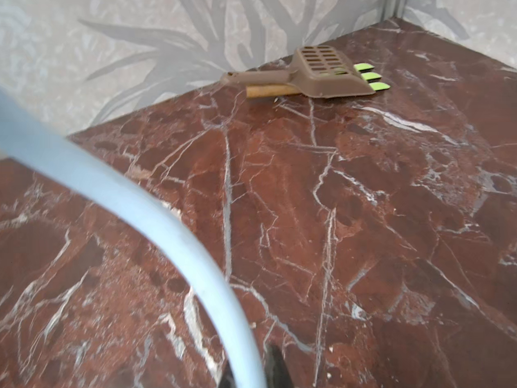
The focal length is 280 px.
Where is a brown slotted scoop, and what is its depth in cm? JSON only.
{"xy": [320, 75], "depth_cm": 33.5}
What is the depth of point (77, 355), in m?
0.214
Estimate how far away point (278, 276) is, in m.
0.233
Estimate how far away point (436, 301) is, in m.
0.205
